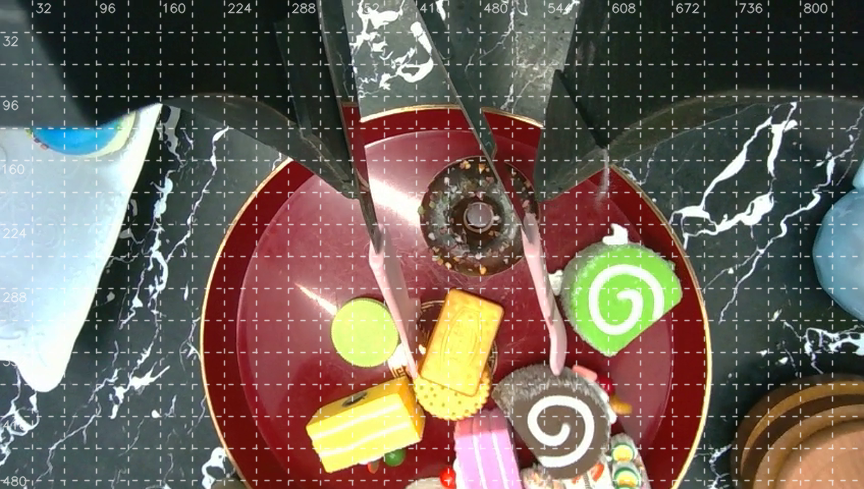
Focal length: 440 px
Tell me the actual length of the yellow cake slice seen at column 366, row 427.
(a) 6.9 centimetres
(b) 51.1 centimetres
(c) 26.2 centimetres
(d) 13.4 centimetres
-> (a) 6.9 centimetres
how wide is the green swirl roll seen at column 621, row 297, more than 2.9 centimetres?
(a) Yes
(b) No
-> (a) Yes
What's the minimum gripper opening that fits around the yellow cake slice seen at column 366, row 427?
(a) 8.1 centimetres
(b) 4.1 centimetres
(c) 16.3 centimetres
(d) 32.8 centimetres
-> (b) 4.1 centimetres
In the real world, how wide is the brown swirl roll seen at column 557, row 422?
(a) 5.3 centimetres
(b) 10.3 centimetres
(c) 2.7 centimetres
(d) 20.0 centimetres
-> (a) 5.3 centimetres
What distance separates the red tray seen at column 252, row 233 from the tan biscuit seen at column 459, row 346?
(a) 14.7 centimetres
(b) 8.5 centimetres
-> (a) 14.7 centimetres
